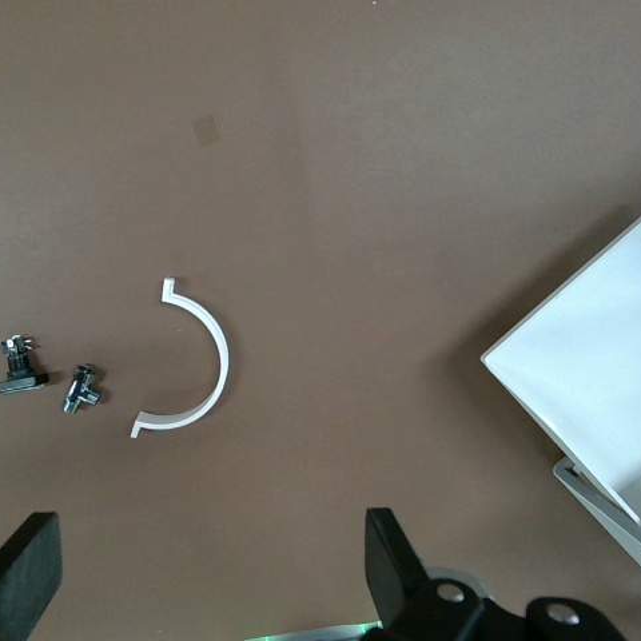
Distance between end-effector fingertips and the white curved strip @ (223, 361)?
I estimate 43.4 cm.

